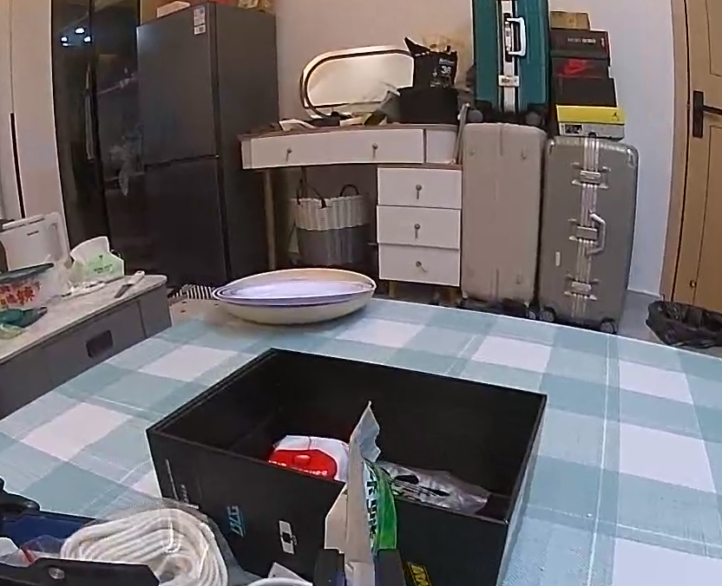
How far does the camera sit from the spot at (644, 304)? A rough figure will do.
217cm.
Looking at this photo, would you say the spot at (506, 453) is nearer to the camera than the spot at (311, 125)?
Yep.
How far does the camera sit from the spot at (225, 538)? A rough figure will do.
24cm.
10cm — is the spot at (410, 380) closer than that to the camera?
Nope.
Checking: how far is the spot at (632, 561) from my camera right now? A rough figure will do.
24cm.
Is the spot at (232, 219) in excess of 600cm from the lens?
Nope.
